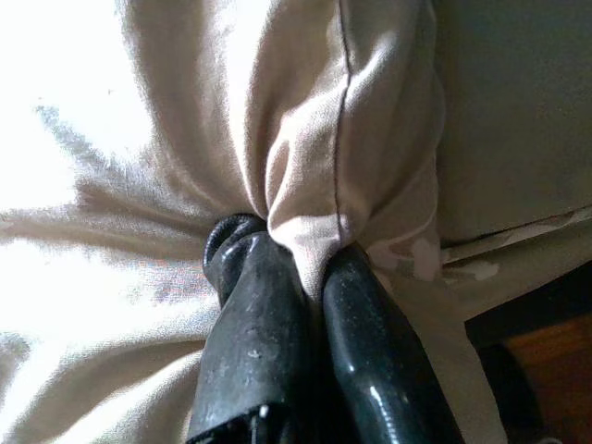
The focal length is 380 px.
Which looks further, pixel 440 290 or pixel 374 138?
pixel 440 290

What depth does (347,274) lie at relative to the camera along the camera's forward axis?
0.215 feet

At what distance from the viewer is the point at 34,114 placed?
0.311ft

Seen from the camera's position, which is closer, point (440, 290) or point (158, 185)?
point (158, 185)

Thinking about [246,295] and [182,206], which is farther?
[182,206]

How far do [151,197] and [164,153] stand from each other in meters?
0.013

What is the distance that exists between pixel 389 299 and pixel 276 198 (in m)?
0.029

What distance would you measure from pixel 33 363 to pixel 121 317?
0.036 metres

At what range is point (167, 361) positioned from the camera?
0.104 meters

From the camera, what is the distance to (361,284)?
64mm

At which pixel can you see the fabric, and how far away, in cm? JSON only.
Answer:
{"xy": [304, 184], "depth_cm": 7.1}

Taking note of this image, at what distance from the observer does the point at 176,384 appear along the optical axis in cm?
10.2

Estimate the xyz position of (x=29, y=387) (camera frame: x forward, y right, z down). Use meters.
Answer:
(0.112, -0.081, 0.052)

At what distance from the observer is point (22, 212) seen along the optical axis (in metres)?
0.103

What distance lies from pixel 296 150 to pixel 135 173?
4.3 centimetres

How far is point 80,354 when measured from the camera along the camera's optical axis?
104 millimetres

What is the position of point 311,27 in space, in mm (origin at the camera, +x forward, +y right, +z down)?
(68, 3, -35)

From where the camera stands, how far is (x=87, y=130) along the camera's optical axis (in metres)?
0.090
